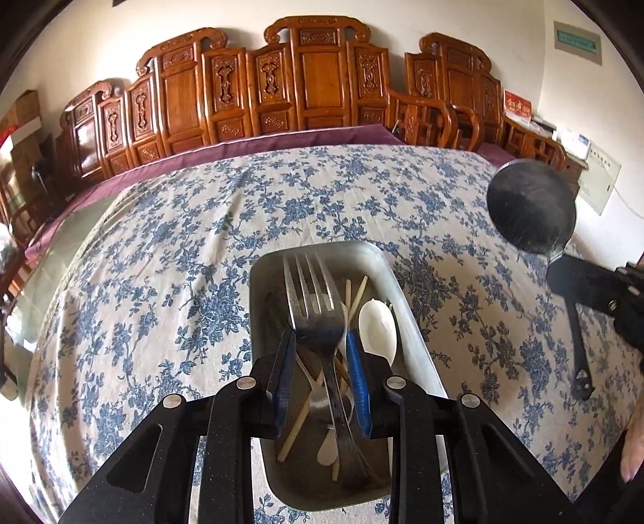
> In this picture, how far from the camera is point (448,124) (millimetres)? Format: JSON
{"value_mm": 611}
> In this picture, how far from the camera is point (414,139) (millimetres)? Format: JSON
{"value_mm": 856}
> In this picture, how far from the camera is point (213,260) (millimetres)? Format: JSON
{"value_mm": 298}
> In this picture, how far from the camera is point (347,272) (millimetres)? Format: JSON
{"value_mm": 255}
